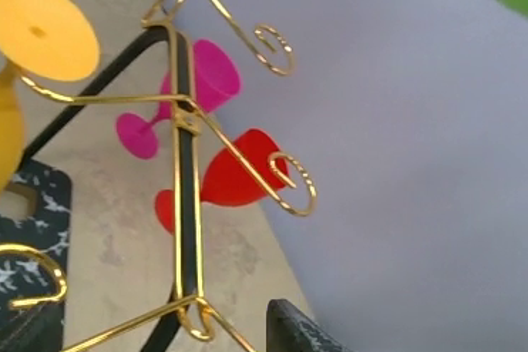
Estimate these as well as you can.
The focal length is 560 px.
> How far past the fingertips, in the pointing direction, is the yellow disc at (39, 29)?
0.209 metres
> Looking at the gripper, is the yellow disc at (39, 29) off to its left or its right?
left
